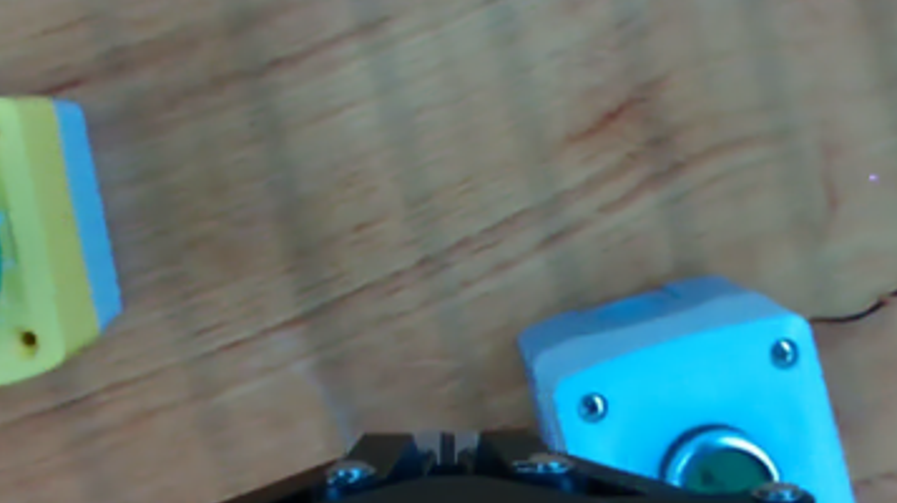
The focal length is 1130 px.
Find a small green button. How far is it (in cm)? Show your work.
Location: (727, 471)
Edges: (687, 471), (767, 471)
Apparent span = 767 - 687 = 80 px
Actual span ≈ 2.0 cm
Depth = focal length × actual span / apparent span = 1130 × 2.0 / 80 = 28.2 cm
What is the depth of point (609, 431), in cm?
29.7
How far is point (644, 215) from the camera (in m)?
0.369
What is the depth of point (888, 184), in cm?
37.5
